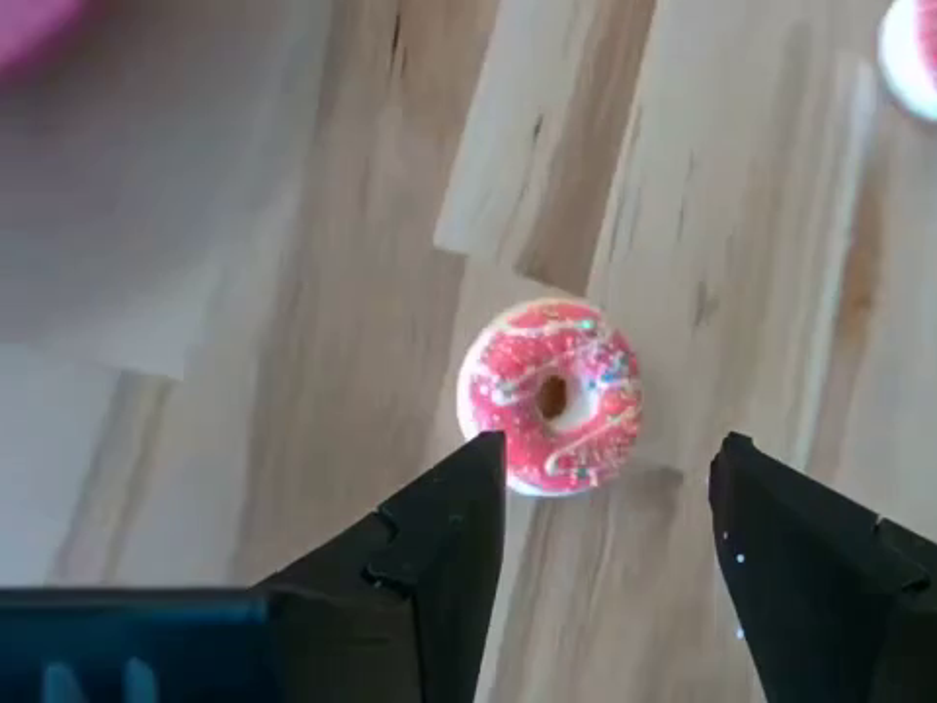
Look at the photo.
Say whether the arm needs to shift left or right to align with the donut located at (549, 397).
left
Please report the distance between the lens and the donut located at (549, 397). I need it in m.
0.152 m
